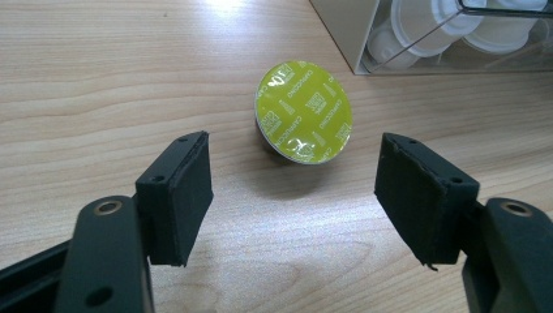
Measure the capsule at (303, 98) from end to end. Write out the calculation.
True size ≈ 5.3 cm
Edges: (303, 61), (303, 163)
Apparent size = 163 - 61 = 102 px
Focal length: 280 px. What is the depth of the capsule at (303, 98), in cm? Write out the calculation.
Depth = focal length · true size / apparent size = 280 · 5.3 / 102 = 14.5 cm
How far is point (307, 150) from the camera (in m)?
0.14
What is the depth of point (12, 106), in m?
0.15
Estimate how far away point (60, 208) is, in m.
0.13
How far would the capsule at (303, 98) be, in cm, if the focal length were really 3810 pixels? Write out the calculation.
Depth = focal length · true size / apparent size = 3810 · 5.3 / 102 = 198.0 cm
